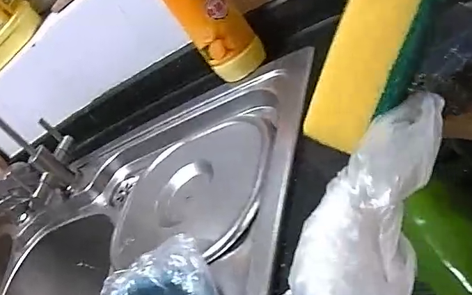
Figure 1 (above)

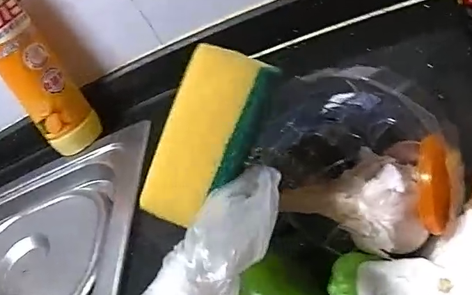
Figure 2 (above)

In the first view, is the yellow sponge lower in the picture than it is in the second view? no
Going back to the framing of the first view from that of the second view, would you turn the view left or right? left
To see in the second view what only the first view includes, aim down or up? down
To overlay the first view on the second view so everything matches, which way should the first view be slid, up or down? down
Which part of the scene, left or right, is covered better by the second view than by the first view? right
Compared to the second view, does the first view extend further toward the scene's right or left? left
